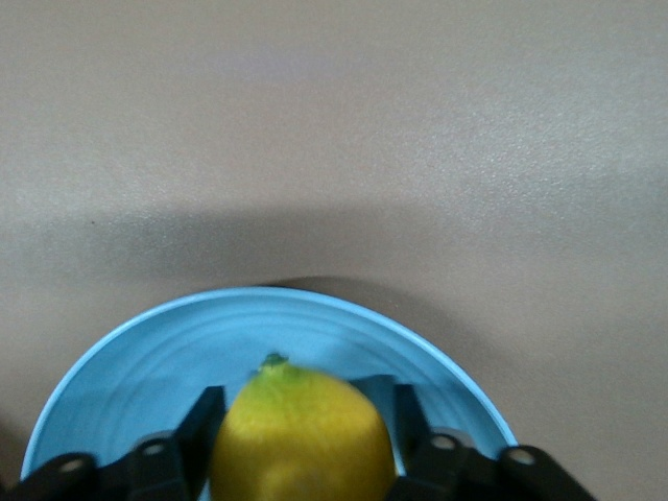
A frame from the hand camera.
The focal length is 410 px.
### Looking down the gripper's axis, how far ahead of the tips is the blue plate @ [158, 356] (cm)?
0.6 centimeters.

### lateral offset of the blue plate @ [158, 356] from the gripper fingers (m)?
0.063 meters to the left.

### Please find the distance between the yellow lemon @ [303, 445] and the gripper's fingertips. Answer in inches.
1.9 inches.

